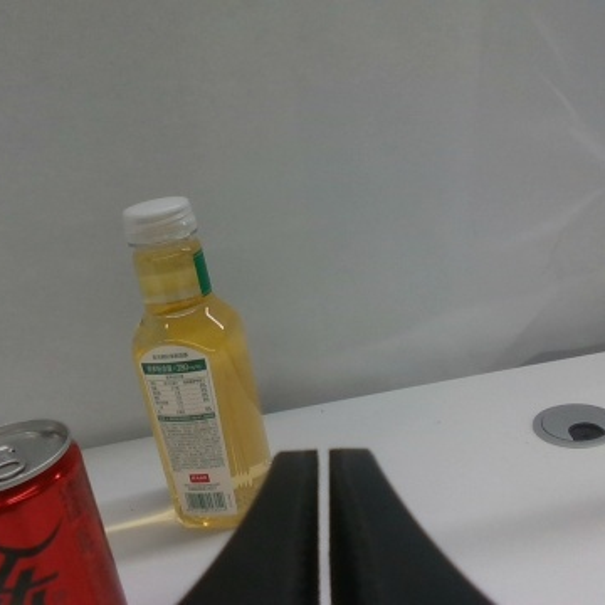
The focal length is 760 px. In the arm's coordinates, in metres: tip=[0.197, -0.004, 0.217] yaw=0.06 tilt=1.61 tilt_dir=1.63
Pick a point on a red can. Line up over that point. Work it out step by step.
Red can: at (15, 501)
Where the gripper would land: below the image
Error right in the image ≈ -0.135 m
Error up in the image ≈ 0.162 m
Image right, in the arm's axes = (cos(yaw), sin(yaw)) = (cos(0.06), sin(0.06)) = (0.998, 0.060)
Image up, in the arm's axes = (-sin(yaw), cos(yaw)) = (-0.060, 0.998)
Move = error right · image right + error up · image up = -0.135 · (0.998, 0.060) + 0.162 · (-0.060, 0.998) = (-0.144, 0.154) m
Goal = tip + move = (0.197, -0.004) + (-0.144, 0.154) = (0.053, 0.150) m
Distance to move = √((-0.144)² + 0.154²) = 0.211 m
Lined up already (within 0.02 m)? 0.211 ≥ 0.02, so no
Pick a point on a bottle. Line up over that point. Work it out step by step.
Bottle: at (190, 345)
Where the gripper would land: below the image
Error right in the image ≈ -0.081 m
Error up in the image ≈ 0.299 m
Image right, in the arm's axes = (cos(yaw), sin(yaw)) = (cos(0.06), sin(0.06)) = (0.998, 0.060)
Image up, in the arm's axes = (-sin(yaw), cos(yaw)) = (-0.060, 0.998)
Move = error right · image right + error up · image up = -0.081 · (0.998, 0.060) + 0.299 · (-0.060, 0.998) = (-0.099, 0.294) m
Goal = tip + move = (0.197, -0.004) + (-0.099, 0.294) = (0.098, 0.290) m
Distance to move = √((-0.099)² + 0.294²) = 0.310 m
Lined up already (within 0.02 m)? 0.310 ≥ 0.02, so no
